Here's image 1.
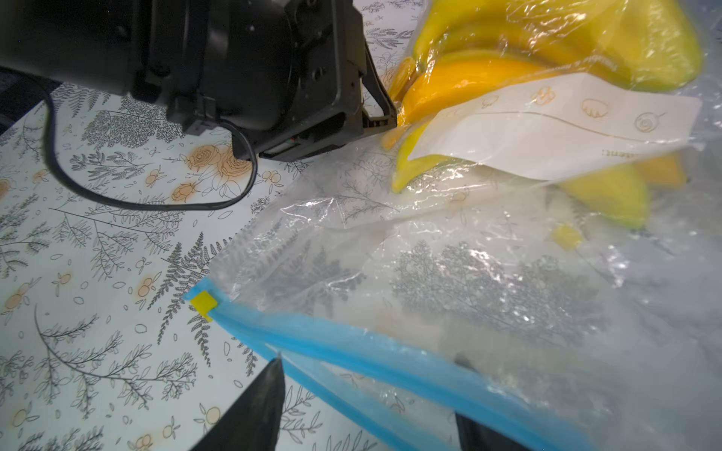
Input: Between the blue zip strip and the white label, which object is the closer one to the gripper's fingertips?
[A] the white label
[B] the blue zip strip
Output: B
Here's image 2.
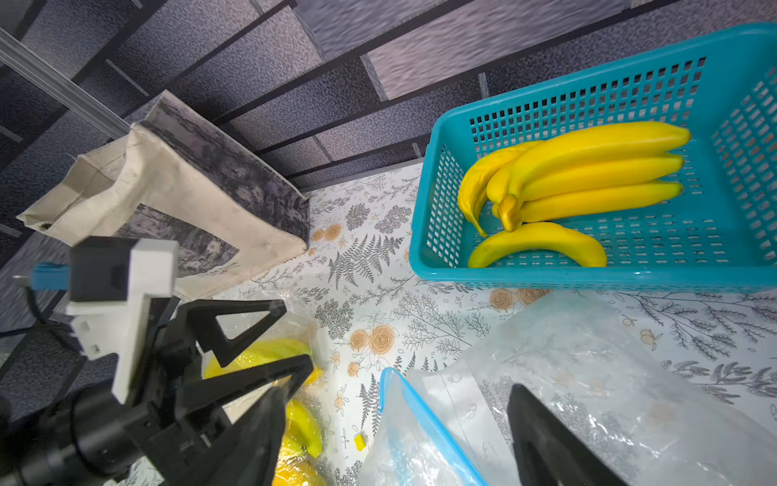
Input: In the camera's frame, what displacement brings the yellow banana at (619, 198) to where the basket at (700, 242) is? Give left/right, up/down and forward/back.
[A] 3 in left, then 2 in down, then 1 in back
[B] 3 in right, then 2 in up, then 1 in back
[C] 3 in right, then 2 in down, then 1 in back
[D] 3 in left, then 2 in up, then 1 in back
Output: C
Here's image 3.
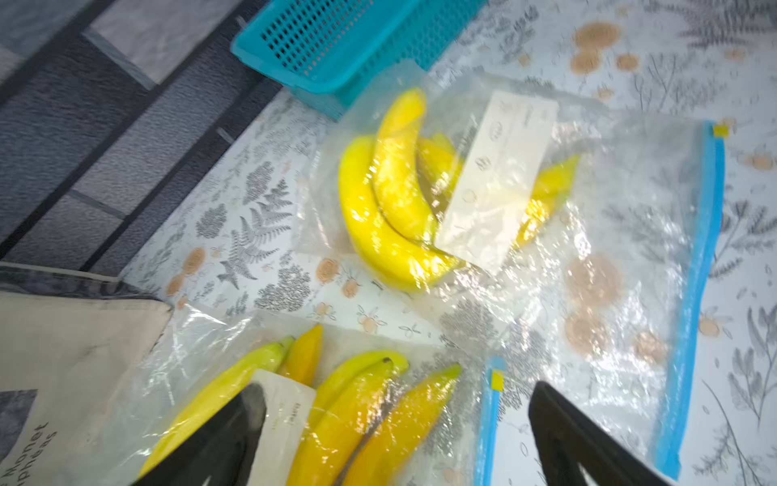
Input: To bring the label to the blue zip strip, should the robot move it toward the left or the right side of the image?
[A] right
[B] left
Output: A
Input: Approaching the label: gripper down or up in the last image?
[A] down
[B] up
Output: B
